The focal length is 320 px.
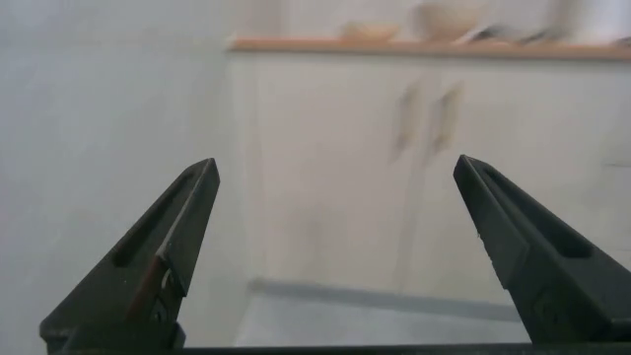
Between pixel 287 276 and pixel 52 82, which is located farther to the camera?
pixel 287 276

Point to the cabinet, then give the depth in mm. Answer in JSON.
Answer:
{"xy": [414, 169], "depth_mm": 777}

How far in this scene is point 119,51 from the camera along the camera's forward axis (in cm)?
36.7

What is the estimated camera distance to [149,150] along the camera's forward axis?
17.26 inches

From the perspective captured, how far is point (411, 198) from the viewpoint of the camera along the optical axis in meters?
0.81

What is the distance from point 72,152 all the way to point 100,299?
0.33 meters

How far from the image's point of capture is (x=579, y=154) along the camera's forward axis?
708 mm

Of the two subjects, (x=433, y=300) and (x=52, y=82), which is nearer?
(x=52, y=82)

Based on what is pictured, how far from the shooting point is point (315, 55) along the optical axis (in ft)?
2.27

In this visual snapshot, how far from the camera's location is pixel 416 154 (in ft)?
2.49

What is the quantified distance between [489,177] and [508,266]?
0.105 feet

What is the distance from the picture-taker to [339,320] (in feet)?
3.14

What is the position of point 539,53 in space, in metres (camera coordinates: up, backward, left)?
(0.256, -0.626, -0.453)

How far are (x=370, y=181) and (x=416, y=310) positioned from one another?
48.2cm

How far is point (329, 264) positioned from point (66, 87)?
0.77 m

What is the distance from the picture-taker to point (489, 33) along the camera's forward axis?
0.76m

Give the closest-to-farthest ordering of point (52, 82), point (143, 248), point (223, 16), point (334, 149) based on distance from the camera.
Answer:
point (143, 248), point (52, 82), point (223, 16), point (334, 149)

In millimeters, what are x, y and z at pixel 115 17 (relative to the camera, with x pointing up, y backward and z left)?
(186, -355, 224)
